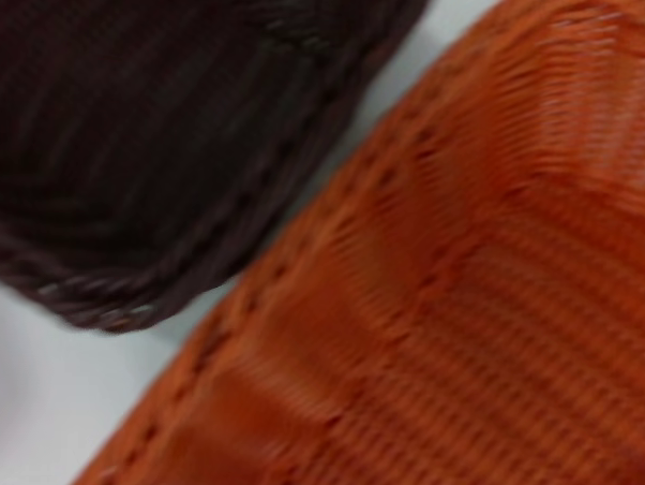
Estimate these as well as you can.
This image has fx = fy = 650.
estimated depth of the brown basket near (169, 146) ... 314 mm
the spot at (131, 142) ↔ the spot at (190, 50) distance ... 58 mm
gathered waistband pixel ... gathered waistband not found
